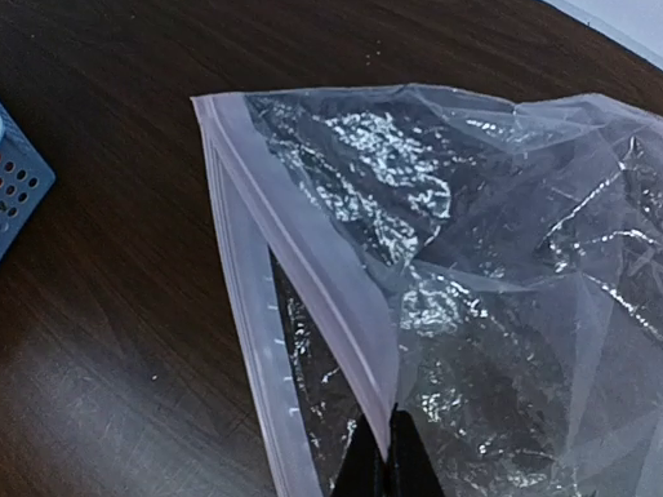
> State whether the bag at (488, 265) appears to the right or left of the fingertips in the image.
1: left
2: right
2
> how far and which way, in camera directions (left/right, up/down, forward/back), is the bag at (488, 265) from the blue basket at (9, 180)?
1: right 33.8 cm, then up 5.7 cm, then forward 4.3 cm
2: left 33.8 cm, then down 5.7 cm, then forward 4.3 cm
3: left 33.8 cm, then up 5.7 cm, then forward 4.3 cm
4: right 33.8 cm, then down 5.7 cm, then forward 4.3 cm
4
